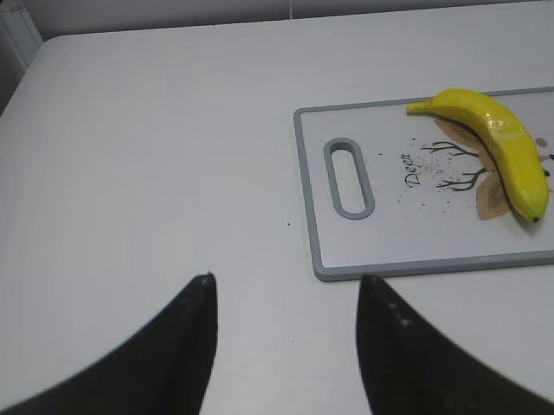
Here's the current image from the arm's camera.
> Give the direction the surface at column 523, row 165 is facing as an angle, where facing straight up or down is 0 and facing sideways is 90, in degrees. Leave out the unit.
7
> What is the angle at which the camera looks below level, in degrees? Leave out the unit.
52
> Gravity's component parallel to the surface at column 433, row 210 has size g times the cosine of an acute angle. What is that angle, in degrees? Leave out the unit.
89
